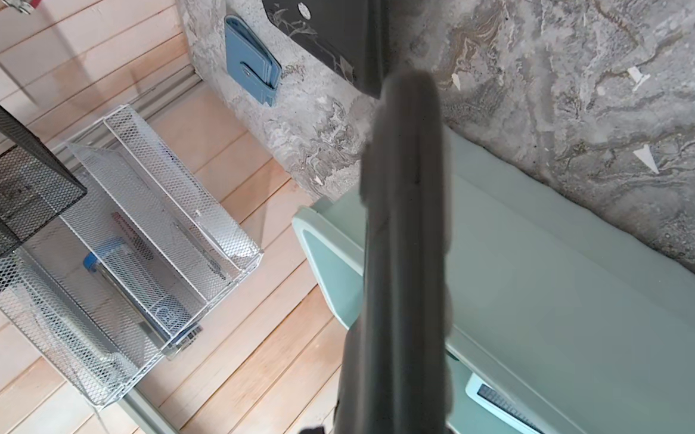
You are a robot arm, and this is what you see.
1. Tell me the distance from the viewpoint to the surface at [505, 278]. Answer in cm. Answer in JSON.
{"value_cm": 24.0}
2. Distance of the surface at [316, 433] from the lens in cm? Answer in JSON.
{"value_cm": 7.7}
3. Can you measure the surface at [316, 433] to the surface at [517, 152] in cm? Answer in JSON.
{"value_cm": 26.7}
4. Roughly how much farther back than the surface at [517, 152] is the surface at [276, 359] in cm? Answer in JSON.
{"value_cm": 46.4}
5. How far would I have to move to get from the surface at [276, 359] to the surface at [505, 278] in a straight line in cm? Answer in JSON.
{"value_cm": 60.2}
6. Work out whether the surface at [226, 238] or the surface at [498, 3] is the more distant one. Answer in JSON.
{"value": "surface at [226, 238]"}
